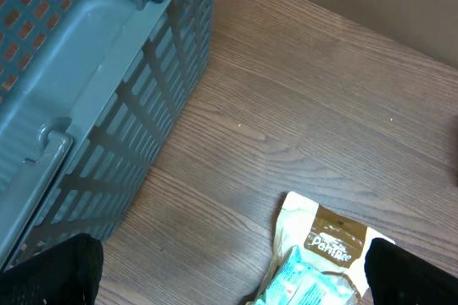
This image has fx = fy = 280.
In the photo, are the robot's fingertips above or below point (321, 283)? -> above
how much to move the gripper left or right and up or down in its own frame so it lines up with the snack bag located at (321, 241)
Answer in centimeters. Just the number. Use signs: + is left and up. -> -11.6, -18.3
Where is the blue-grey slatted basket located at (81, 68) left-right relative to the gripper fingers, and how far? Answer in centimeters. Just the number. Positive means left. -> +22.9
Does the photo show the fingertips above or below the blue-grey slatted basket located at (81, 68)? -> below
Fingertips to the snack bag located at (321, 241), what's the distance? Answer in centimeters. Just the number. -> 29.2
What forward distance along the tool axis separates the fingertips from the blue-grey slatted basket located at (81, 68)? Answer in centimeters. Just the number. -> 36.3
